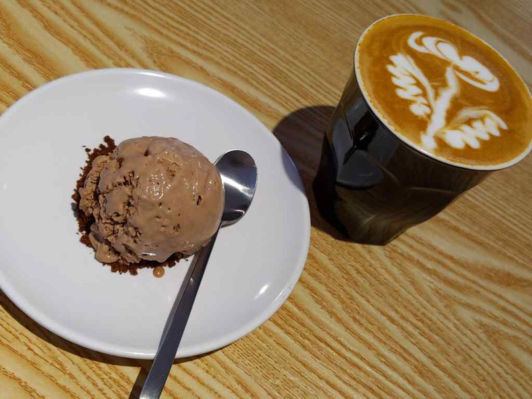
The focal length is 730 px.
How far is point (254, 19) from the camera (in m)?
0.50
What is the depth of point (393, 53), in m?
0.38
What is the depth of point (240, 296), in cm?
36.5
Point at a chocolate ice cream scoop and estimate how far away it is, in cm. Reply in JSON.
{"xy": [152, 200], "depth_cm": 35.1}
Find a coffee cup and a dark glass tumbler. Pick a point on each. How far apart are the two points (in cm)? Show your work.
Coffee cup: at (418, 127), depth ≈ 35.3 cm
Dark glass tumbler: at (379, 176), depth ≈ 36.6 cm
Gap across the image ≈ 2.9 cm
Depth gap = 36.6 - 35.3 = 1.3 cm
Total distance = √(gap across the image² + depth gap²) = √(2.9² + 1.3²) = 3.2 cm
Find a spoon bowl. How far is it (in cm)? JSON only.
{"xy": [236, 184], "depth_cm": 40.1}
